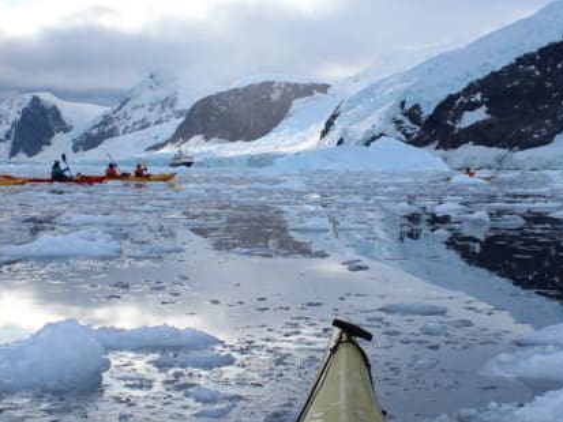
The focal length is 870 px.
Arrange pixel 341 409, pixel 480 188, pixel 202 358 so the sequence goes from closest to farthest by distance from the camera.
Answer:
pixel 341 409
pixel 202 358
pixel 480 188

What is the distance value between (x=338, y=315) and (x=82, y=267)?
16.5 feet

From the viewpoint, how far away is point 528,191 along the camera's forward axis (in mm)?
36092

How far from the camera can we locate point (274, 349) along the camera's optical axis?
721cm

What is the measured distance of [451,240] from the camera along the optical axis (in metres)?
15.7

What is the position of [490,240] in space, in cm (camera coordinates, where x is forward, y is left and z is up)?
(1581, -383, -53)

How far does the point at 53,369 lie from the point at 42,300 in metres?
3.58

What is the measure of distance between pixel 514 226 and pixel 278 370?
1316cm

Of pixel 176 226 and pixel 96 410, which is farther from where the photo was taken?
pixel 176 226

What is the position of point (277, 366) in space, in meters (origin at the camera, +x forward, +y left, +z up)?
(6.62, 0.03, -1.16)

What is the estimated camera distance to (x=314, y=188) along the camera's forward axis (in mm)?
36301

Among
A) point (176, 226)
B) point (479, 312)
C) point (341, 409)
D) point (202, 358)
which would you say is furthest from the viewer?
point (176, 226)

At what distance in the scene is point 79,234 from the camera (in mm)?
14591

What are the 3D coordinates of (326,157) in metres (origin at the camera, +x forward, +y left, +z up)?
(64.99, -3.40, 4.07)

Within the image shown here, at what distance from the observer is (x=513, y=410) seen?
5445 millimetres

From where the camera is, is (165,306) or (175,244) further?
(175,244)

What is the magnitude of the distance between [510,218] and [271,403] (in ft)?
53.3

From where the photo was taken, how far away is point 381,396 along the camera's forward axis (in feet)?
19.1

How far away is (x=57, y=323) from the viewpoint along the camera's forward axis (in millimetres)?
6414

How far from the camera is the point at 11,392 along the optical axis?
6090 mm

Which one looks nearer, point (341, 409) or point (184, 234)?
point (341, 409)

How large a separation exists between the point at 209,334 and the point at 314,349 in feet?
3.39

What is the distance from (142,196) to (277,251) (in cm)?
1673
